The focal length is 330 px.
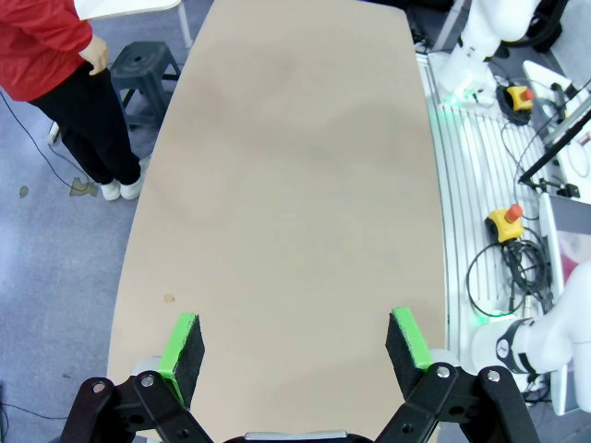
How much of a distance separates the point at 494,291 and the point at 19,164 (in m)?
2.48

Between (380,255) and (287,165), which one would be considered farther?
(287,165)

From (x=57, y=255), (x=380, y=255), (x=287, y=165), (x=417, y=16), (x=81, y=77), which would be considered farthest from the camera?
(x=417, y=16)

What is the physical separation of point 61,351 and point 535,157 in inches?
84.06

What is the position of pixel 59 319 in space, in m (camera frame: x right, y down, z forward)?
(-1.158, 0.457, 1.328)

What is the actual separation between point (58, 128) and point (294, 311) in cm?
200.9

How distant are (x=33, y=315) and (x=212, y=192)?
4.837 feet

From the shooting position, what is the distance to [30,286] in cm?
136.5

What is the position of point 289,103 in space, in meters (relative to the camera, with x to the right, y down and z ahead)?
(-0.010, -0.273, 0.707)

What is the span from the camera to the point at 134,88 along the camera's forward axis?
4.517 feet

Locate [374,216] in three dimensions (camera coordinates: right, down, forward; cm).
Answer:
(15.3, -2.1, 62.3)

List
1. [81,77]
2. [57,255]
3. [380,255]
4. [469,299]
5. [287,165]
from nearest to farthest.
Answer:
[380,255], [287,165], [469,299], [81,77], [57,255]

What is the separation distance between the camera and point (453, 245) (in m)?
0.76

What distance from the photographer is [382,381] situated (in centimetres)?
51.8

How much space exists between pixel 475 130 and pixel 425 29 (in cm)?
182.0

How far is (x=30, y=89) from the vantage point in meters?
0.71

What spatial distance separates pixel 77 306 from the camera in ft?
4.46

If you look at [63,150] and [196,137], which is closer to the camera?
[196,137]

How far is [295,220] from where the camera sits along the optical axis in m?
0.61

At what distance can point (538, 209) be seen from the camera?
2.682 ft

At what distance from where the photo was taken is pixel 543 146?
90.6cm

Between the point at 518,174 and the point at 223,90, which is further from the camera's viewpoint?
the point at 518,174

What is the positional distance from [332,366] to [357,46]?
0.77 meters
